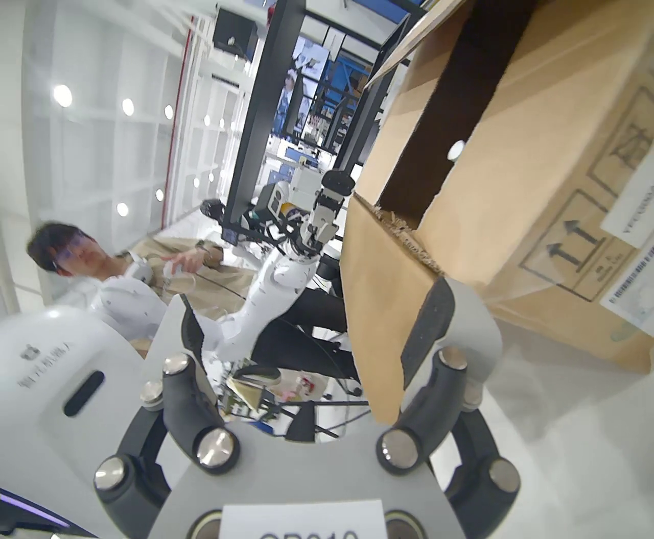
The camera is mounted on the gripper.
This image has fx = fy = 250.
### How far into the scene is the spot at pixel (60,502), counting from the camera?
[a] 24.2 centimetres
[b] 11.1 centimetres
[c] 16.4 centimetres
a

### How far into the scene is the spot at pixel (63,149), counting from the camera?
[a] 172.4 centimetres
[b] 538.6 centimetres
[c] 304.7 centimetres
c

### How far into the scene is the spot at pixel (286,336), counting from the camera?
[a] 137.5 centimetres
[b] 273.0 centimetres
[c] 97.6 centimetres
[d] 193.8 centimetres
c

